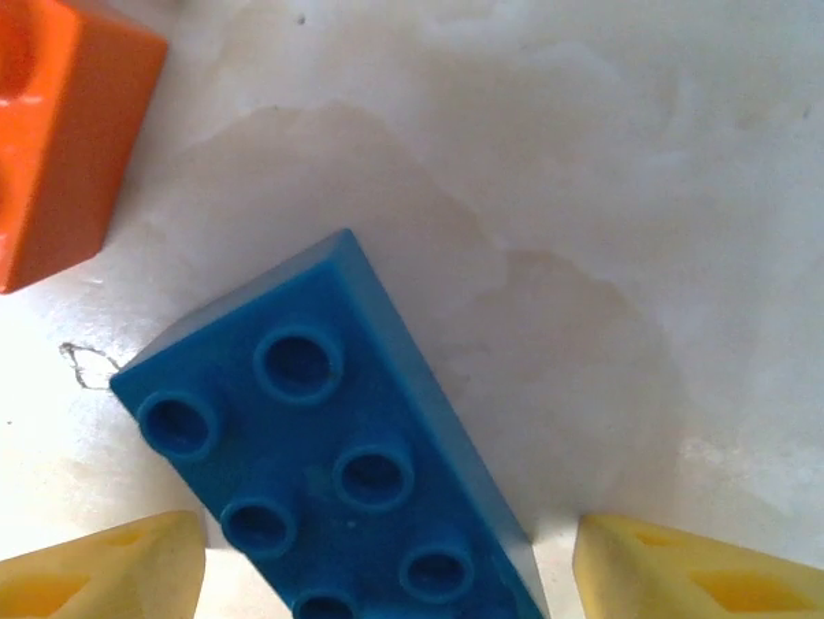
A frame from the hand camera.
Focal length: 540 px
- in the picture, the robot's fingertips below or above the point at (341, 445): below
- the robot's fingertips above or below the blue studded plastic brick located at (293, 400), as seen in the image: below
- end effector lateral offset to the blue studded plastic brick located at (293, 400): left by 11 millimeters
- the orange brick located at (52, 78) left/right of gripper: left
